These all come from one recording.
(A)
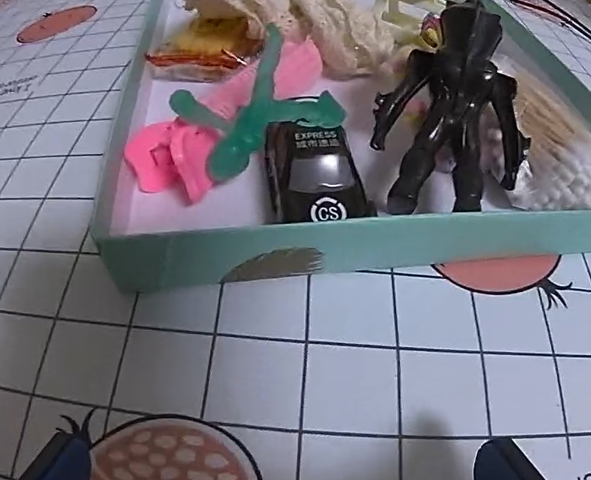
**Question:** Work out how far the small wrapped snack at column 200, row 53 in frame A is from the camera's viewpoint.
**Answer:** 21.9 centimeters

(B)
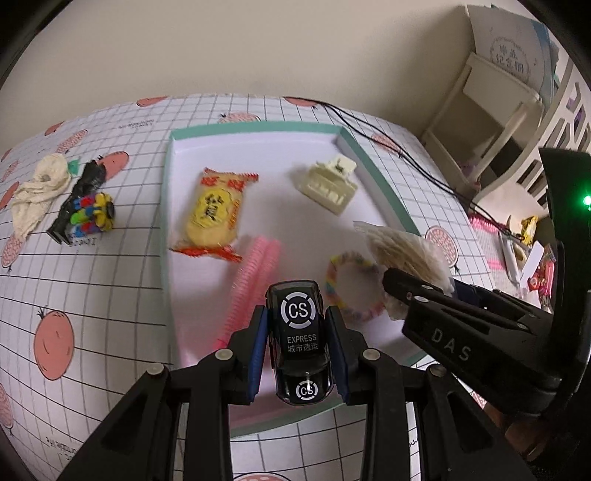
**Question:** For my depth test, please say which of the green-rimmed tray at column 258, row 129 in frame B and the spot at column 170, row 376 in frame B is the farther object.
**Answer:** the green-rimmed tray at column 258, row 129 in frame B

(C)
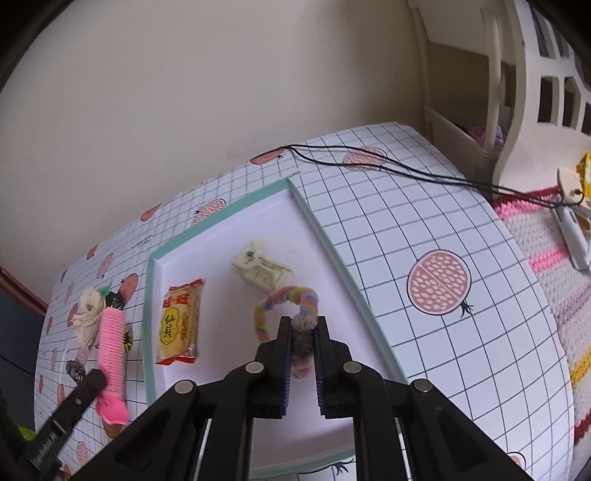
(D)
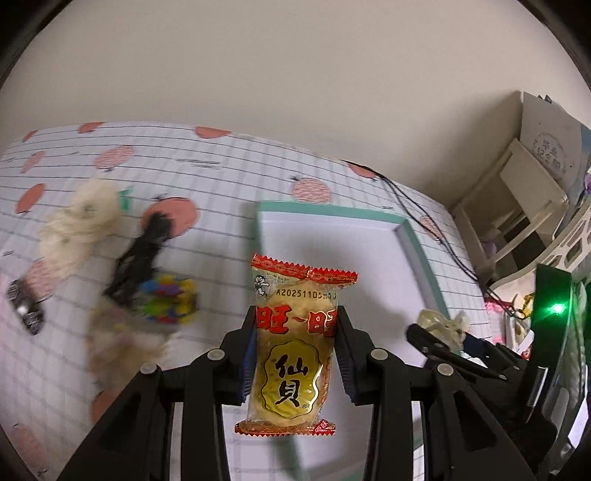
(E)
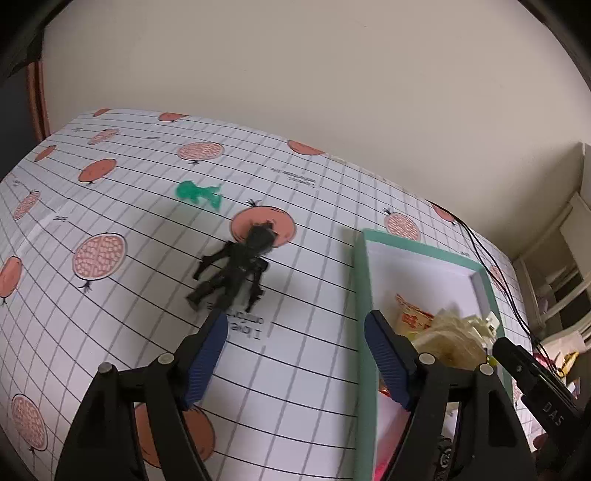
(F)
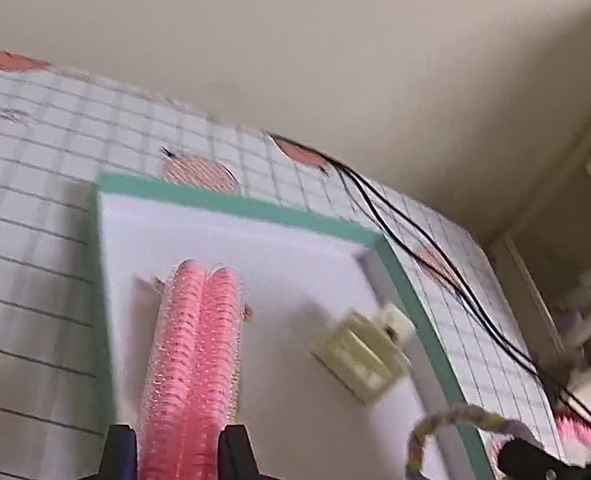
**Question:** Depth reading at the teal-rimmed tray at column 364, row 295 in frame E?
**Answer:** 19.9 centimeters

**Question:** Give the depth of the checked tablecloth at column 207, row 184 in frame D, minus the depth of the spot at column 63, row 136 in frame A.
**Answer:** 5.1 centimeters

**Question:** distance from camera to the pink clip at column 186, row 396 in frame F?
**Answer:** 12.4 centimeters

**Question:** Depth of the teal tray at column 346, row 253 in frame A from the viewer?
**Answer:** 14.9 centimeters

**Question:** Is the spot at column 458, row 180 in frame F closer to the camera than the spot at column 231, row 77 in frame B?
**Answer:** nope

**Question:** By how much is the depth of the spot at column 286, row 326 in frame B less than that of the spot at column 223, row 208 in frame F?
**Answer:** 22.6 centimeters

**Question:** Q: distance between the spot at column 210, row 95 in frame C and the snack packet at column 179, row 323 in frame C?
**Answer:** 37.5 centimeters

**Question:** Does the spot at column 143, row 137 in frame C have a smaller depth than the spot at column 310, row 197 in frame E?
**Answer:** nope

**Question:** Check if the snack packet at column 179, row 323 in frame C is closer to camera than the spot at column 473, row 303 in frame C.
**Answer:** nope

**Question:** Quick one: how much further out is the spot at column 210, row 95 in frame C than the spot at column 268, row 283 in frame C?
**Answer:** 12.4 centimeters

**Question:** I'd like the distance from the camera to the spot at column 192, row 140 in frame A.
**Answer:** 17.1 centimeters

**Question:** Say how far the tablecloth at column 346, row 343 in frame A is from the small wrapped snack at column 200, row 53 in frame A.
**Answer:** 16.2 centimeters

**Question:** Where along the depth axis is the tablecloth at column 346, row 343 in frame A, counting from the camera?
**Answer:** 14.3 centimeters

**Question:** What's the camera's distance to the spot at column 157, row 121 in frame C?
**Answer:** 34.9 centimeters

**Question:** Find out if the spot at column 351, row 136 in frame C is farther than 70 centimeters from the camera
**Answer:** nope

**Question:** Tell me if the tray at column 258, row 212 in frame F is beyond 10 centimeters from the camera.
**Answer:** yep

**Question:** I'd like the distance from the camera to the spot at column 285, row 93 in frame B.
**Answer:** 36.8 centimeters

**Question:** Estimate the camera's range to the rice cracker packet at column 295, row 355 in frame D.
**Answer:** 9.3 centimeters

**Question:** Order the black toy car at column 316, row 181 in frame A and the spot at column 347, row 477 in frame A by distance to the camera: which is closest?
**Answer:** the spot at column 347, row 477 in frame A

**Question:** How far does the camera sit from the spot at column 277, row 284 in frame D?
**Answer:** 10.3 centimeters

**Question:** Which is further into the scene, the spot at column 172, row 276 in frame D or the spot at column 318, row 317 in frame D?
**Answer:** the spot at column 172, row 276 in frame D

